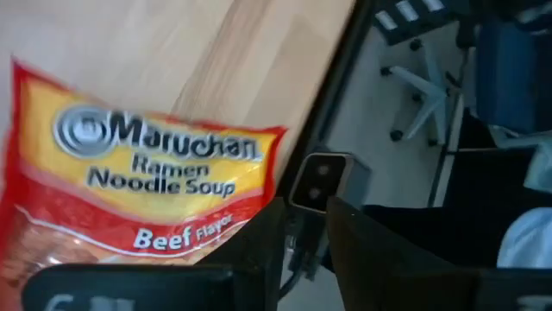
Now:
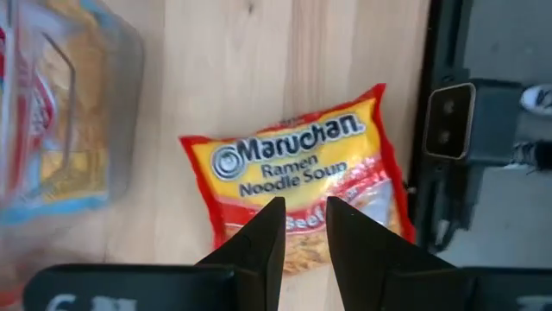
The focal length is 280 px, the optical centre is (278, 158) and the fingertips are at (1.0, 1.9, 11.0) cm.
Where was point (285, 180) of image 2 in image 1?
[160, 182]
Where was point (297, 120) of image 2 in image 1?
[194, 123]
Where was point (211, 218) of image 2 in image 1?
[3, 205]
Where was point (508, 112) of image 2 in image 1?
[361, 186]
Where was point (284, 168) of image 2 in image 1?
[163, 169]
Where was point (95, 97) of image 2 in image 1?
out of view
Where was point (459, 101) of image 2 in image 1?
[332, 167]
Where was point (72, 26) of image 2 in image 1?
out of view
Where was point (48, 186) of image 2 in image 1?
out of view
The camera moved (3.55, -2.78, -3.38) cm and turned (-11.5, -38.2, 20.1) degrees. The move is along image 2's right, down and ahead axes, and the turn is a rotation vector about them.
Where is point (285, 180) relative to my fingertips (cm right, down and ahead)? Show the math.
Match in image 1: (160, 182)
Lens distortion: small
With the camera's turn undone = (160, 182) rotated by (11.5, 38.2, -20.1) degrees = (357, 129)
Shift in x = 357 - 285 = 72 px
Pixels from centre = 357 - 278 = 79 px
Depth = (focal length * move right - pixels from centre * move ahead) / shift = (280 * 3.55 - 79 * (-3.38)) / 72 = (994 - (-267.02)) / 72 = 1261.02 / 72 = 17.5 cm
Right of the camera = (x - centre x) * depth / focal length = (285 - 278) * 17.5 / 280 = 0.4 cm
Down from the camera = (y - centre y) * depth / focal length = (180 - 158) * 17.5 / 280 = 1.4 cm
Offset = (right, down, depth) - fingertips = (0.4, 1.4, 17.5) - (1.0, 1.9, 11.0) = (-0.6, -0.5, 6.5) cm
Is that point where the fingertips would close? no
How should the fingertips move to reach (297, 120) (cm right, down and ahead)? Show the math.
Match in image 1: (194, 123)
Lens distortion: small
With the camera's turn undone = (194, 123) rotated by (11.5, 38.2, -20.1) degrees = (367, 60)
Shift in x = 367 - 297 = 70 px
Pixels from centre = 367 - 278 = 89 px
Depth = (focal length * move right - pixels from centre * move ahead) / shift = (280 * 3.55 - 89 * (-3.38)) / 70 = (994 - (-300.82)) / 70 = 1294.82 / 70 = 18.5 cm
Right of the camera = (x - centre x) * depth / focal length = (297 - 278) * 18.5 / 280 = 1.3 cm
Down from the camera = (y - centre y) * depth / focal length = (120 - 158) * 18.5 / 280 = -2.5 cm
Offset = (right, down, depth) - fingertips = (1.3, -2.5, 18.5) - (1.0, 1.9, 11.0) = (0.3, -4.4, 7.5) cm
Is that point where the fingertips would close? no
